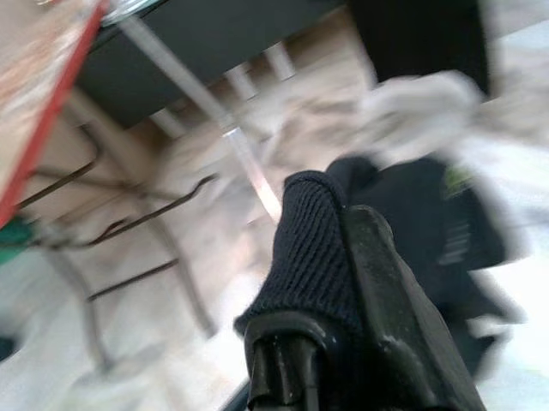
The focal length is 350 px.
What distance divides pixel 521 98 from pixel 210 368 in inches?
43.35

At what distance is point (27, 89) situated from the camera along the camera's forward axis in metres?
0.591

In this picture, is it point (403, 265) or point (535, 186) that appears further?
point (535, 186)

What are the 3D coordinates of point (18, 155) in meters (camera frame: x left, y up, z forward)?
(0.315, 0.057, 0.433)

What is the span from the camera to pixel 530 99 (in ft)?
3.041

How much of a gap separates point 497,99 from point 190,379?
1140 mm

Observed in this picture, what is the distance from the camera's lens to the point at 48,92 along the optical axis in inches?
20.67

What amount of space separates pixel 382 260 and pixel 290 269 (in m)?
0.017

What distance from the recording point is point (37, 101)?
524 mm

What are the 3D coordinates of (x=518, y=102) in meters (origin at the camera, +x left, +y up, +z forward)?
(-0.654, 0.267, 0.938)

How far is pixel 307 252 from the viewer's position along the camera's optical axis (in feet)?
0.218

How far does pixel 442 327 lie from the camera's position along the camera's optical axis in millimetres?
68

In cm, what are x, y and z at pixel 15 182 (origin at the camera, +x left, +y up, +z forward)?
(30.4, 2.2, 41.4)

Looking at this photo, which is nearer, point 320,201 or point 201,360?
point 320,201

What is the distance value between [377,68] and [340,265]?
106.0 centimetres

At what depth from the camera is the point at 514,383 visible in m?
0.668

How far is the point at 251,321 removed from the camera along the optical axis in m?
0.066

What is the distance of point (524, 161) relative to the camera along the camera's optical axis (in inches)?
33.81

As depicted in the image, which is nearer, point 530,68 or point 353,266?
point 353,266

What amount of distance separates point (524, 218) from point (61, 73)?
3.212 feet

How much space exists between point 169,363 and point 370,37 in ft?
3.462
